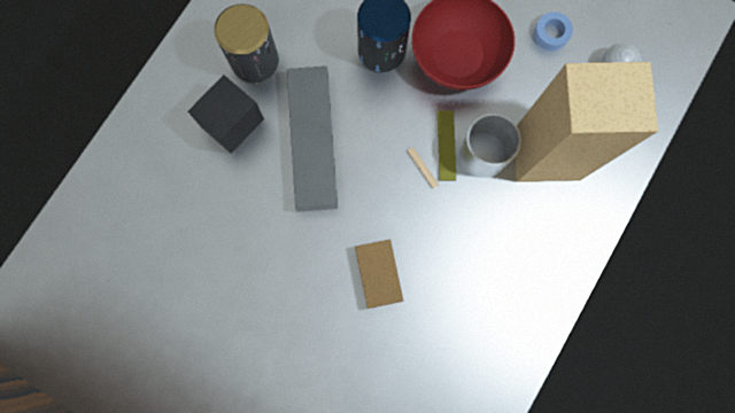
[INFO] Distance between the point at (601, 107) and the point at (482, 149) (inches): 9.9 inches
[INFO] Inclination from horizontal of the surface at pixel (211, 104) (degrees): 0 deg
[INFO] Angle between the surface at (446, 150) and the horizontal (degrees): 0 deg
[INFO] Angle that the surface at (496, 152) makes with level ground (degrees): 0 deg
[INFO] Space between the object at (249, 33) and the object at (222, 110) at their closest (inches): 0.9 inches
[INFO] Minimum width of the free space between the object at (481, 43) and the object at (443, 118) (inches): 1.4 inches
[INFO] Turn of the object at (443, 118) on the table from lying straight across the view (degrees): 89 deg
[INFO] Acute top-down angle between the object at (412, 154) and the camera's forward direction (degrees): 35 deg
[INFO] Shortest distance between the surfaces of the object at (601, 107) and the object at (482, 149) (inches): 0.4 inches
